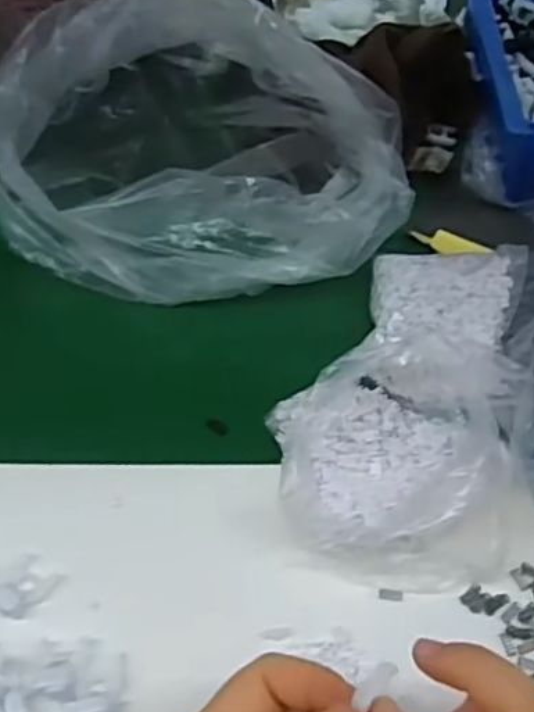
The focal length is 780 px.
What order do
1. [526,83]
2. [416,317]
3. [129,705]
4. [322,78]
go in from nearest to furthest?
1. [129,705]
2. [416,317]
3. [322,78]
4. [526,83]

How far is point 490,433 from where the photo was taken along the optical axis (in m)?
0.379

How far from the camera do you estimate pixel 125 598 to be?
0.368m

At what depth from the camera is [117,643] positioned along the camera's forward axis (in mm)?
355

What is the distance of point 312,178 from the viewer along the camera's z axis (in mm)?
530

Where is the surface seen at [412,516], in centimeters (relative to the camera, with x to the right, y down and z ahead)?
(7.3, 8.0, 38.1)

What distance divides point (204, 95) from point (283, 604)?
389 mm

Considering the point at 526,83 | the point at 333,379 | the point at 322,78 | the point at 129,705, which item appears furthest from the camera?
the point at 526,83

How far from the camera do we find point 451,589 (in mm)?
365

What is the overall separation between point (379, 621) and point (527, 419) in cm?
12.7

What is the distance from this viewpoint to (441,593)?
364 mm

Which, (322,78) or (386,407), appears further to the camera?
(322,78)

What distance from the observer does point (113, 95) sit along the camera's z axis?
22.02 inches

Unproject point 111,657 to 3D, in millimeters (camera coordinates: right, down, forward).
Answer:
(-70, 136, 351)

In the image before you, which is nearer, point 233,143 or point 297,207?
point 297,207

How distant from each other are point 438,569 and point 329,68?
1.011 feet

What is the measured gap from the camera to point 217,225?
1.574 feet

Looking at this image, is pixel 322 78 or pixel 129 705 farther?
pixel 322 78

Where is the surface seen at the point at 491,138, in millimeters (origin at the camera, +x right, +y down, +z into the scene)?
(163, -158, 559)

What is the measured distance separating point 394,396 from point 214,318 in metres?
0.133

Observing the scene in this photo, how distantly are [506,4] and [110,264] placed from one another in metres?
0.387

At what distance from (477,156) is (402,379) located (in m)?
0.212

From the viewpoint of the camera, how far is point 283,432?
0.422 meters
